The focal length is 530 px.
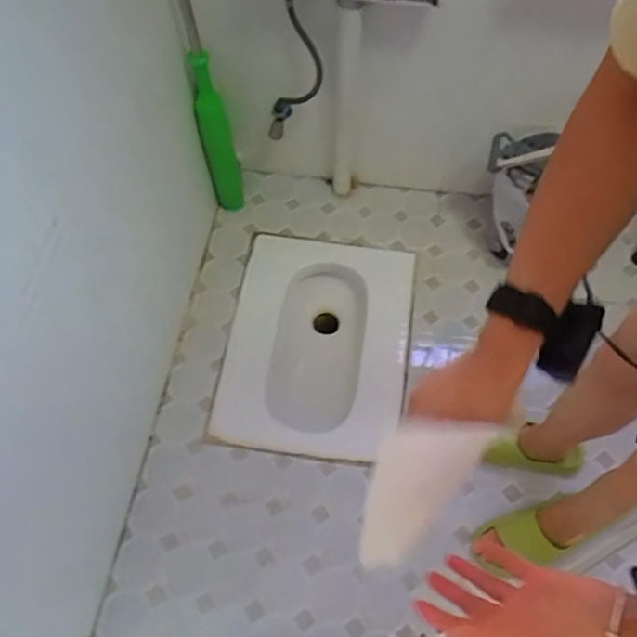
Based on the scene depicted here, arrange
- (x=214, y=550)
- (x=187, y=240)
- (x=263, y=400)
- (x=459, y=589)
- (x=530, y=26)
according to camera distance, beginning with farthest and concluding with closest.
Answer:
(x=187, y=240) → (x=263, y=400) → (x=214, y=550) → (x=530, y=26) → (x=459, y=589)

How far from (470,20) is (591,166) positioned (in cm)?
67.3

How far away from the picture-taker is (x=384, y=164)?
4.535ft

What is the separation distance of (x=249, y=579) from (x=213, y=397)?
38.7 cm

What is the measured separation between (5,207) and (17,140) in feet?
0.440

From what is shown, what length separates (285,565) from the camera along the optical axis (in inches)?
40.85

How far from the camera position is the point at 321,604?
3.320 ft

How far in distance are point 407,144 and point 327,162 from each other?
0.209 m

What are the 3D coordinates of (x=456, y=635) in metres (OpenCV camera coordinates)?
(0.099, 0.227, 0.369)

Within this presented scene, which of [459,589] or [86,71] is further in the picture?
[86,71]

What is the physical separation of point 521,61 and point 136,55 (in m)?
0.777

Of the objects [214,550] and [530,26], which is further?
[214,550]

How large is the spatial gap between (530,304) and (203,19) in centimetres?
84.9

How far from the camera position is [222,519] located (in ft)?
3.556

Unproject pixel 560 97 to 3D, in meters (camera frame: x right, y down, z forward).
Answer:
(0.492, -0.450, 1.067)

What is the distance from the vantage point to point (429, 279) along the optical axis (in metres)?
1.300

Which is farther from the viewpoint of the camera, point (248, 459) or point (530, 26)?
point (248, 459)

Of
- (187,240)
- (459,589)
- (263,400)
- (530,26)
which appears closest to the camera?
(459,589)

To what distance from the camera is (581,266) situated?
0.410 meters

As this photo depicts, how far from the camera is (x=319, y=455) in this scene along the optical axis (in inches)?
44.86

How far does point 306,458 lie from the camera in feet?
3.713

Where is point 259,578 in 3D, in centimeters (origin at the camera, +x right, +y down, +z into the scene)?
(-11.6, 51.2, 103.0)

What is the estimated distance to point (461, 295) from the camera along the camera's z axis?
126.6 centimetres
